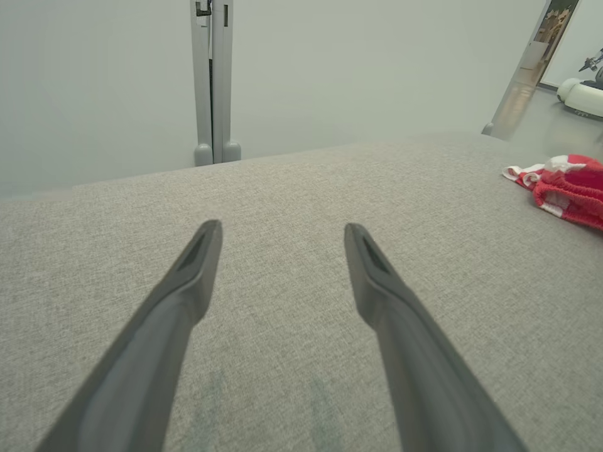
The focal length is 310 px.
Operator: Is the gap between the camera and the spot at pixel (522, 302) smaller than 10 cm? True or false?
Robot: false
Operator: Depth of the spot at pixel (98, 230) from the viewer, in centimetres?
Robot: 20.6
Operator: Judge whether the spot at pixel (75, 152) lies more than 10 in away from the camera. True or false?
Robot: true
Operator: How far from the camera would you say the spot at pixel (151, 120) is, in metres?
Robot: 0.560
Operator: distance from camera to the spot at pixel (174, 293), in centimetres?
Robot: 7.3
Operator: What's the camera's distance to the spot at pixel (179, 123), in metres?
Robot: 0.594
